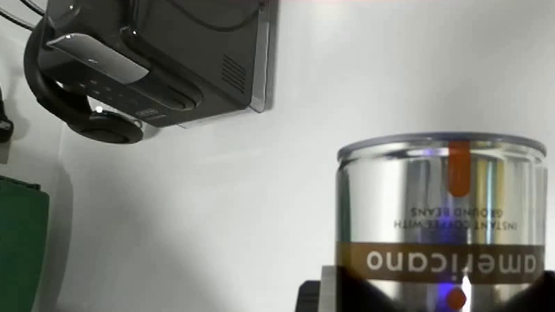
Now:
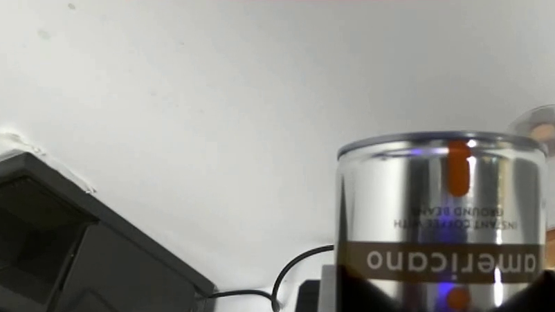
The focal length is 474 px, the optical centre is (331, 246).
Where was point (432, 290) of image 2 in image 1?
moved
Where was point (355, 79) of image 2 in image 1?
out of view
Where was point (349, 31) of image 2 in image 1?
out of view
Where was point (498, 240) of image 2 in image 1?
moved
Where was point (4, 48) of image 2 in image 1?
out of view
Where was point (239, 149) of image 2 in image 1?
out of view
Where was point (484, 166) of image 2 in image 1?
moved
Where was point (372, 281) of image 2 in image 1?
moved
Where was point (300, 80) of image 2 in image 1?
out of view
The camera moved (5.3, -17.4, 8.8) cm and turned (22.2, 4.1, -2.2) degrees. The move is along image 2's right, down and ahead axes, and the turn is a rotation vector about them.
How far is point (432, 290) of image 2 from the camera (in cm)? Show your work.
Match in image 1: it moved, so can't triangulate
Depth ≈ 13.9 cm
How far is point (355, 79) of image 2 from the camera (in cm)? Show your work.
Match in image 1: out of view, so can't triangulate
Depth ≈ 38.5 cm
